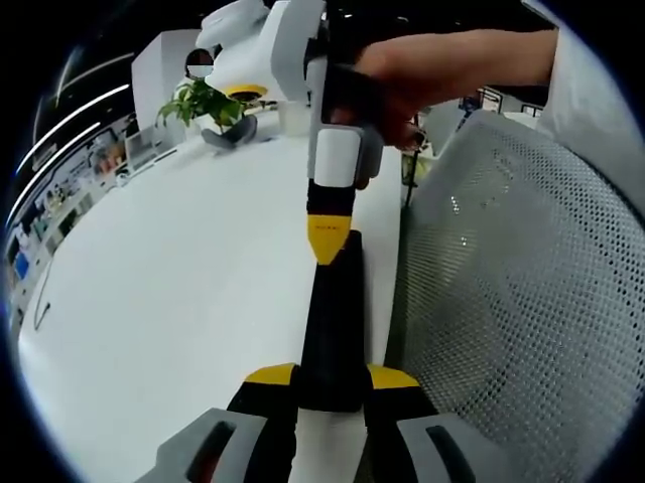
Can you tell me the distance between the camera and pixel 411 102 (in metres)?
0.095

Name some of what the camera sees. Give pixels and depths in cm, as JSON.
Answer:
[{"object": "green plant", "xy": [207, 102], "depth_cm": 40.9}, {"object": "remote control", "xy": [331, 321], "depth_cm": 13.1}, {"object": "white table", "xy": [171, 292], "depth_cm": 16.6}]

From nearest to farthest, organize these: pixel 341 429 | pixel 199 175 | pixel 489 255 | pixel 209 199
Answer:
1. pixel 341 429
2. pixel 489 255
3. pixel 209 199
4. pixel 199 175

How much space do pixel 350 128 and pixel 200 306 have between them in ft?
0.577

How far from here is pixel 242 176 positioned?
1.118 ft

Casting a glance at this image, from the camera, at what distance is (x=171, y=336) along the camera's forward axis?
13.4 cm

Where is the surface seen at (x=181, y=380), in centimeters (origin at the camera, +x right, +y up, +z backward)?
(-11.3, -9.1, -10.9)

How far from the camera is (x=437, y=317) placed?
0.141 m

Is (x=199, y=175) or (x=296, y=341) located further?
(x=199, y=175)

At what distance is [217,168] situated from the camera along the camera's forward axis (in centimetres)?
39.2

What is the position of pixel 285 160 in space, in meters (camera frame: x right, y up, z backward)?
(-0.094, 0.195, -0.384)

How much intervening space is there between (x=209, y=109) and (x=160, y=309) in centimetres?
59.5

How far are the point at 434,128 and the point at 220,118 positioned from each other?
118.2 cm

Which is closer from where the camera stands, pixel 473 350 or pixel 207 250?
pixel 473 350

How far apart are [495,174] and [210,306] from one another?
0.261 meters

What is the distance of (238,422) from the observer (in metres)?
0.048

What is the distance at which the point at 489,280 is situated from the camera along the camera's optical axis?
4.42 inches

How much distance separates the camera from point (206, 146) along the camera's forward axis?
1.918ft
